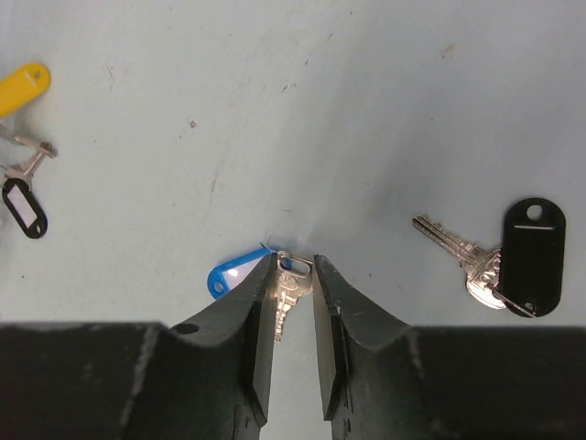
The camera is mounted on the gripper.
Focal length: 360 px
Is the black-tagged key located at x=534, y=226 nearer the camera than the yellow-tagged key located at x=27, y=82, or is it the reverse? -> The black-tagged key.
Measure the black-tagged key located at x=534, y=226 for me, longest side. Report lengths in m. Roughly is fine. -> 0.05 metres.
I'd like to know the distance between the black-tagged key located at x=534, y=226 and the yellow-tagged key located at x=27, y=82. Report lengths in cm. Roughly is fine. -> 30 centimetres.
